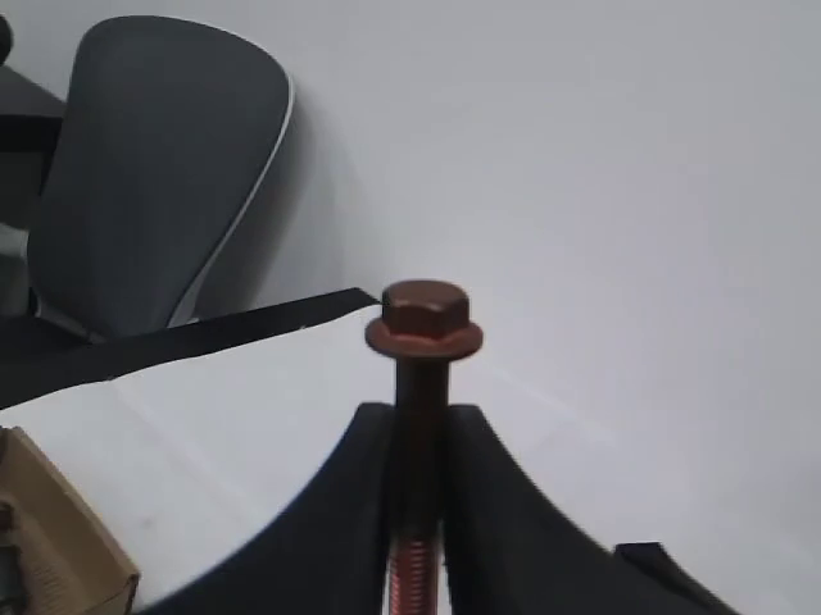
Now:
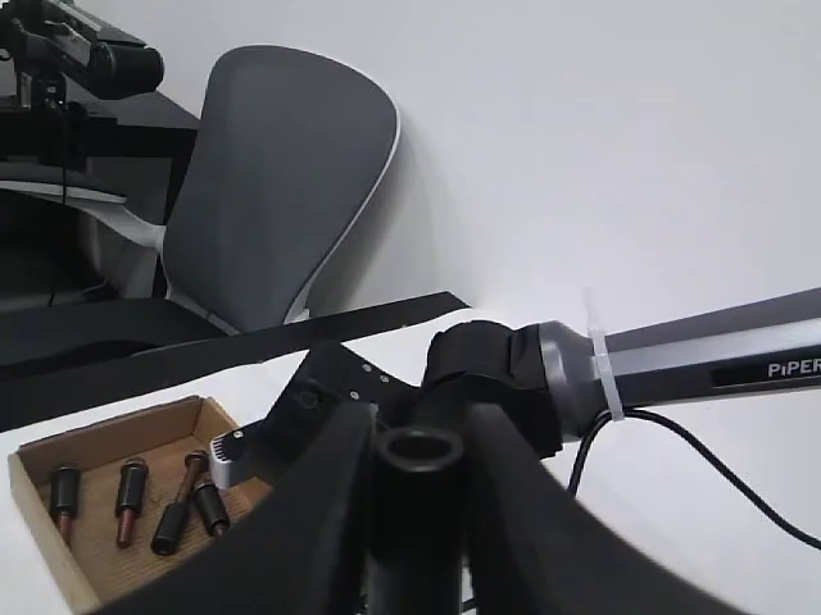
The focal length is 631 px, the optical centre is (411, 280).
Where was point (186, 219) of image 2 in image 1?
[52, 220]
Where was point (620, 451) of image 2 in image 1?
[557, 456]
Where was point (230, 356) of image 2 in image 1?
[68, 374]
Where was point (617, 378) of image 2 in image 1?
moved
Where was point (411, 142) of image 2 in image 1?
[309, 118]
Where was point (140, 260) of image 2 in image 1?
[14, 275]
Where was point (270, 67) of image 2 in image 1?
[144, 40]
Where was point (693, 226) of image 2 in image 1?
[624, 193]
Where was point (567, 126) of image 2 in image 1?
[480, 88]
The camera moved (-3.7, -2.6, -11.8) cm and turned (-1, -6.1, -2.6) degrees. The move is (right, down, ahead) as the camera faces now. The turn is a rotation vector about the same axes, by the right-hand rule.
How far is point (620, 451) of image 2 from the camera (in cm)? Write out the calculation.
In image 1: (557, 456)
Lens distortion: small
Corrected for the turn = (557, 456) rotated by (1, 6.1, 2.6) degrees = (621, 457)
Shift in y = 457 - 451 = 6 px, too small to triangulate
Estimated depth: about 72.5 cm
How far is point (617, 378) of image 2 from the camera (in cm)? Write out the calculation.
In image 1: it moved, so can't triangulate
Estimated depth: about 34.7 cm
